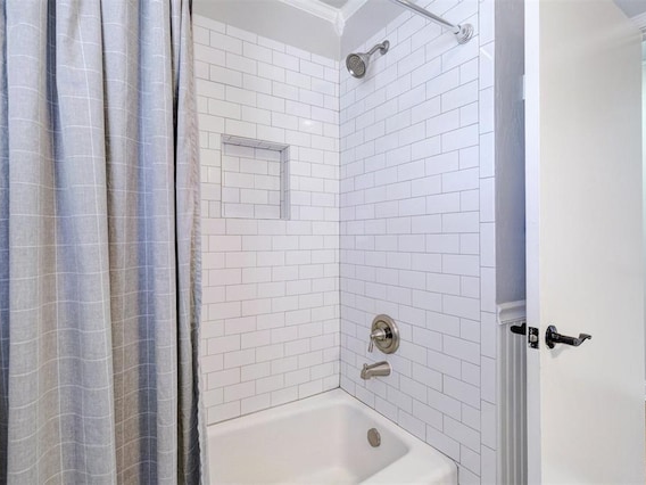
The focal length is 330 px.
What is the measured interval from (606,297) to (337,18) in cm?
176

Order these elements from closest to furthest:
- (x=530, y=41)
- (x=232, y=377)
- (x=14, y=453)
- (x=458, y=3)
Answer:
(x=14, y=453) < (x=530, y=41) < (x=458, y=3) < (x=232, y=377)

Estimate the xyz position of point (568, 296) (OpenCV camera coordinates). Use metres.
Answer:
(0.77, 0.17, 1.07)

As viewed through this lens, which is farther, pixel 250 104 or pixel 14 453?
pixel 250 104

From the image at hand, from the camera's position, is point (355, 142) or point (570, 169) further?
point (355, 142)

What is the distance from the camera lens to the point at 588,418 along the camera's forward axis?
117 cm

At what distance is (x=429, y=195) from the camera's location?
1383 millimetres

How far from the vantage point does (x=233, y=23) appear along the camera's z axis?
1540 mm

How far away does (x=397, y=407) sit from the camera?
5.03 ft

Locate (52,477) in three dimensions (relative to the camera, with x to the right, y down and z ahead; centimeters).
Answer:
(-59, 52, 71)

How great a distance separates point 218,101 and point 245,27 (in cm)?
39

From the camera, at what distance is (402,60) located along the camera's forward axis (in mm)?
1501

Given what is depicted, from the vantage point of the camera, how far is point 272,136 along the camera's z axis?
166 cm

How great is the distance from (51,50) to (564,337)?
1.53 metres

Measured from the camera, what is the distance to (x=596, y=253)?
1.22 meters

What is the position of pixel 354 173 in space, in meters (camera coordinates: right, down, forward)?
(0.16, -0.37, 1.78)

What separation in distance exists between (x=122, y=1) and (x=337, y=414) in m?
1.85

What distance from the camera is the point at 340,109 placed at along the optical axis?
187 cm

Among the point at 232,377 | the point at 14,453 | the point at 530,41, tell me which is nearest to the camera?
the point at 14,453

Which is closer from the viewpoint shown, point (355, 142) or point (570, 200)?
point (570, 200)

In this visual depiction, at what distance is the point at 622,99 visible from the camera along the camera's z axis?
137cm

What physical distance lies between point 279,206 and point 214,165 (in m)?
0.41

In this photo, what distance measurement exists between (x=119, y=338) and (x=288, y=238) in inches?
39.7
